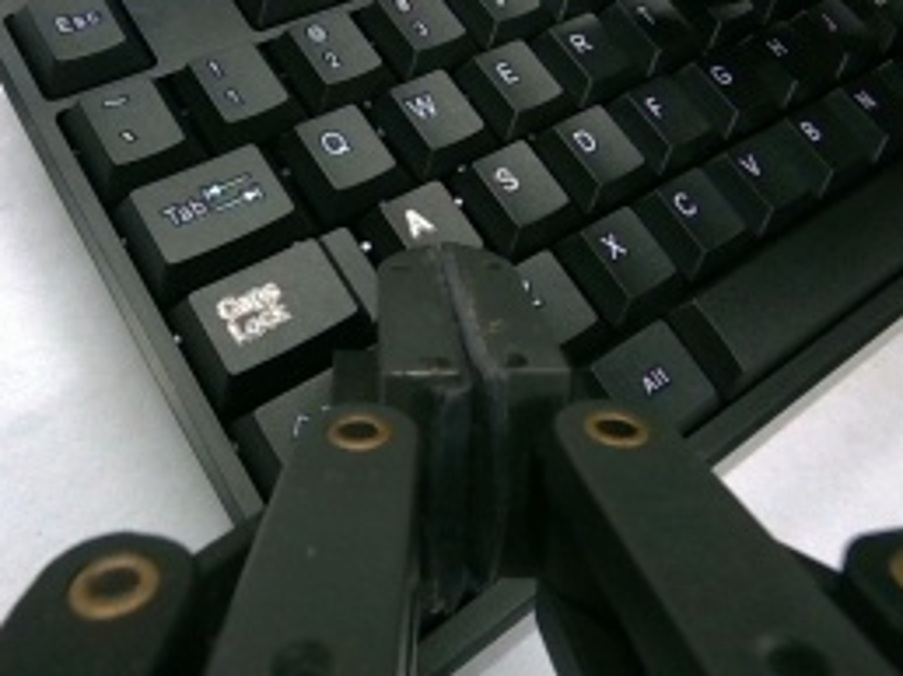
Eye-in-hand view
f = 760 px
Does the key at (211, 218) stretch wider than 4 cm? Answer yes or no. No
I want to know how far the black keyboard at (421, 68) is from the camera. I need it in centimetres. 14.0 cm
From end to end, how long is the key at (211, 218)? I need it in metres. 0.025 m
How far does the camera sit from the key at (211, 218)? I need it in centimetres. 11.6 cm
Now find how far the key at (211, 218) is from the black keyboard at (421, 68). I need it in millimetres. 50 mm
